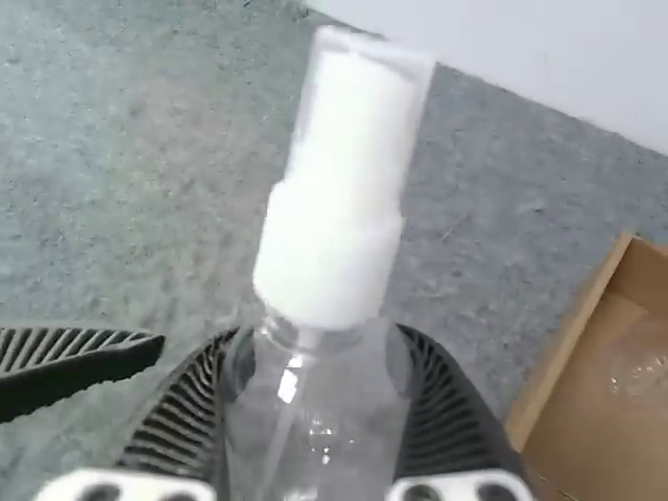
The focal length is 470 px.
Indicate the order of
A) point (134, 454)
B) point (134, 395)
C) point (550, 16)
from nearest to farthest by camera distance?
point (134, 454) → point (134, 395) → point (550, 16)

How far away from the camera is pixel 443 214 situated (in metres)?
0.338

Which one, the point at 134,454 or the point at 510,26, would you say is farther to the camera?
the point at 510,26

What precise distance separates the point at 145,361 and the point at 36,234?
22.4cm

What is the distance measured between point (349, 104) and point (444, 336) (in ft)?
0.763

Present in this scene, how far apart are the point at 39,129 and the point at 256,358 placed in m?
0.376

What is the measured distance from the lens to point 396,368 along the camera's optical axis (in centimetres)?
10.7

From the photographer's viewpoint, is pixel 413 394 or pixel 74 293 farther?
pixel 74 293

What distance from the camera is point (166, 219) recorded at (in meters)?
0.335

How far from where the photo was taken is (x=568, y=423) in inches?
10.97

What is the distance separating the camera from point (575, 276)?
0.313 metres

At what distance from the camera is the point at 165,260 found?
1.040ft

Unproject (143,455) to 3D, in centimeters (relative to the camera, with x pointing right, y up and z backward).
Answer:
(-3.5, -3.5, -8.2)

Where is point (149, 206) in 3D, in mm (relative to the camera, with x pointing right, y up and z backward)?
(-140, 32, -341)

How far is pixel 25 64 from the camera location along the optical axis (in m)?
0.425

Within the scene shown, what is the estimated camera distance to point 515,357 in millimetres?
282

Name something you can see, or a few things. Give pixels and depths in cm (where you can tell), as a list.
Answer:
- cardboard box (585, 377): 29.5 cm
- clear bottle (334, 240)

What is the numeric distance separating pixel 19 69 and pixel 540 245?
0.466m
